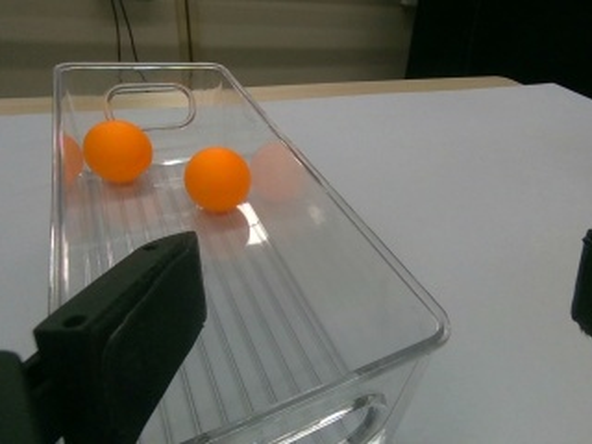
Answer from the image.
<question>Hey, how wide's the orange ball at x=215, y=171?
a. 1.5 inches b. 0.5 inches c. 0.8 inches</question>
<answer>a</answer>
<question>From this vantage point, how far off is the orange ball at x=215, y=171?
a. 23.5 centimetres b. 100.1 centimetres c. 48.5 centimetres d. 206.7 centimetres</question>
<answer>a</answer>
